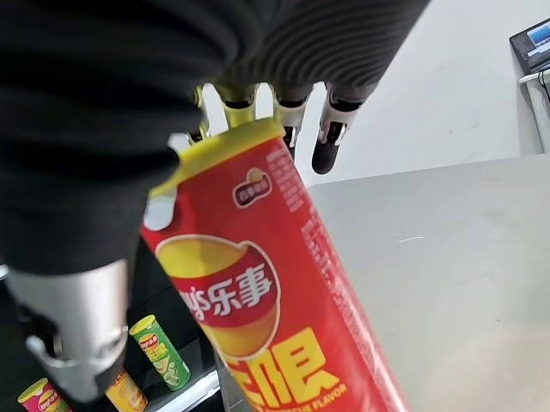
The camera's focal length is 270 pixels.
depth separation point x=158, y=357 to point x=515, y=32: 383 mm
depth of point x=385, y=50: 69 mm
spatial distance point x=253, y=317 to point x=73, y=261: 54 mm
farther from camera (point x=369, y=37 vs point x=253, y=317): point x=253, y=317
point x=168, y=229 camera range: 86 mm
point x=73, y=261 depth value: 54 mm
